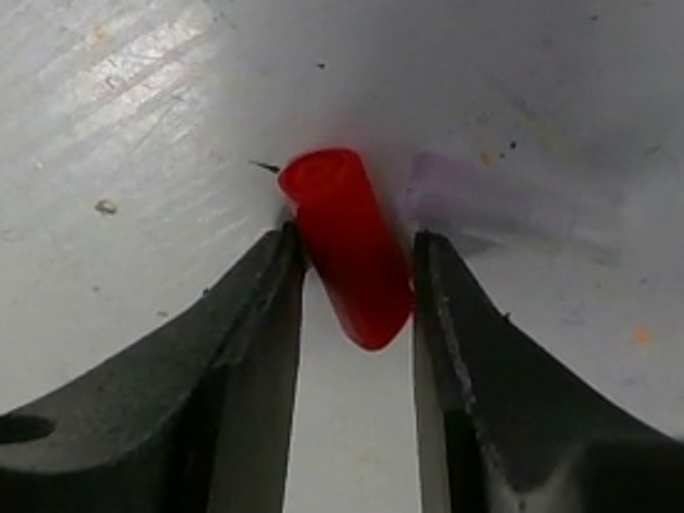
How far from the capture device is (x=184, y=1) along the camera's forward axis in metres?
0.125

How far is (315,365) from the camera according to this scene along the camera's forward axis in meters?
0.094

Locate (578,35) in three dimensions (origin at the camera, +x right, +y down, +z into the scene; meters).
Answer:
(0.032, -0.030, 0.127)

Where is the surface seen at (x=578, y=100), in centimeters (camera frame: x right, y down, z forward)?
(3.3, -2.2, 13.3)

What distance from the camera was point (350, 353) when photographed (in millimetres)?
97

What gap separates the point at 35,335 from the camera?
167mm

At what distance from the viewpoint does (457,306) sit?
0.374 feet

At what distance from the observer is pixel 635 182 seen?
14.3cm

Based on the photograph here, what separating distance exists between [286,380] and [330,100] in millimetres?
55

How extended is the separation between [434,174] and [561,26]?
0.097 feet

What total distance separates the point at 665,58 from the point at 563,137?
18mm

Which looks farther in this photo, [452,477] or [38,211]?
[38,211]

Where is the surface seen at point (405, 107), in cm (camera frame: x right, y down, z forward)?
(0.9, -2.1, 13.5)

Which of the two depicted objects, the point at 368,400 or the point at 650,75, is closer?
the point at 368,400

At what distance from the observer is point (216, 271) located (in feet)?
0.514

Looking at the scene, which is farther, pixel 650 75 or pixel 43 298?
pixel 43 298

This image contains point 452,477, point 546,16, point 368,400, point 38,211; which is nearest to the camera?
point 452,477

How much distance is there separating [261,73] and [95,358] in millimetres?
65

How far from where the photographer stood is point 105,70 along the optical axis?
133mm

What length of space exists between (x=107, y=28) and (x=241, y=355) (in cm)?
5.5

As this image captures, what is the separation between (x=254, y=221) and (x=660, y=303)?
0.222 feet

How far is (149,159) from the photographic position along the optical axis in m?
0.142

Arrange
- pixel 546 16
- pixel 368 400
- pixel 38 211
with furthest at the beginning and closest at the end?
pixel 38 211
pixel 546 16
pixel 368 400
